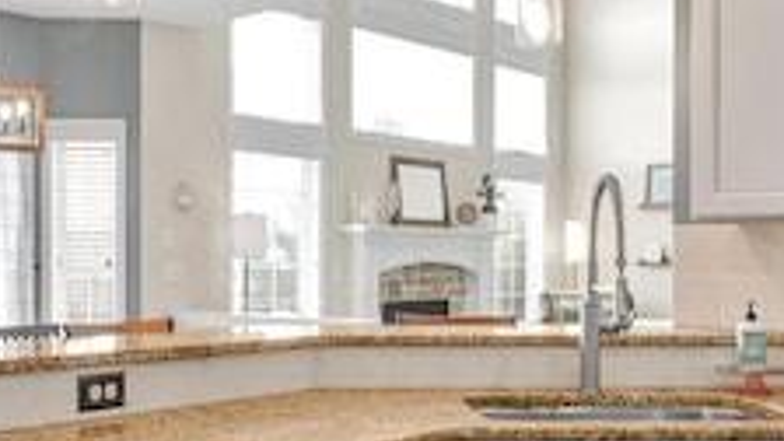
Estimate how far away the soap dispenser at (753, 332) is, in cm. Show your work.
Opposite edges: (751, 299), (753, 372)
Actual span ≈ 18.9 cm
Apparent span = √((753 − 751)² + (372 − 299)²) = 73 px
Focal length ≈ 1070 px
Depth = focal length × actual span / apparent span = 1070 × 18.9 / 73 = 277.0 cm
